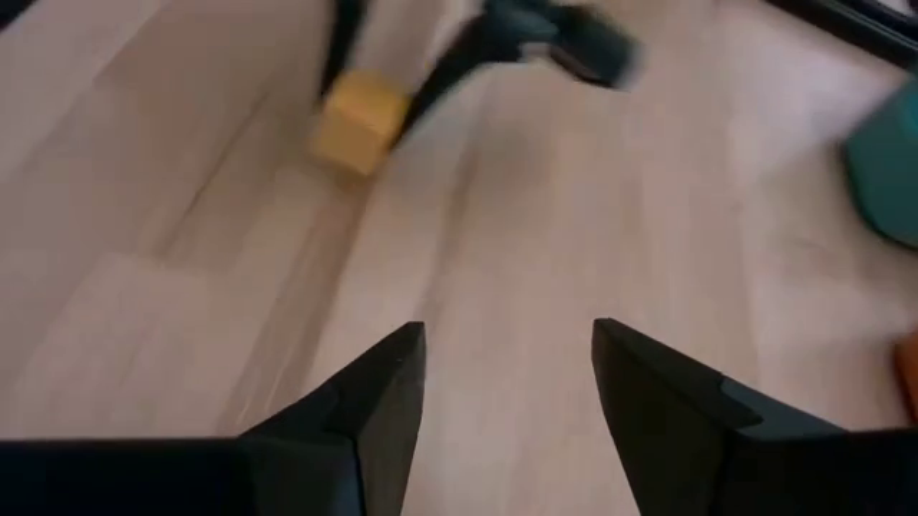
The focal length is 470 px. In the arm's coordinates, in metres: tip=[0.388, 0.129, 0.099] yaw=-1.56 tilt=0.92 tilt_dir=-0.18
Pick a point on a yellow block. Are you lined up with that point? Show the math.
Yellow block: at (365, 109)
Going straight down, the gripper lands at: (426, 424)
Offset right in the image ≈ -0.043 m
Offset up in the image ≈ 0.116 m
Image right, in the arm's axes = (cos(yaw), sin(yaw)) = (cos(-1.56), sin(-1.56)) = (0.011, -1.000)
Image up, in the arm's axes = (-sin(yaw), cos(yaw)) = (1.000, 0.011)
Move = offset right · image right + offset up · image up = -0.043 · (0.011, -1.000) + 0.116 · (1.000, 0.011) = (0.116, 0.044) m
Target = tip + move = (0.388, 0.129) + (0.116, 0.044) = (0.504, 0.173) m
Length of the move = √(0.116² + 0.044²) = 0.124 m
Lined up (within 0.02 m)? 0.124 ≥ 0.02, so no
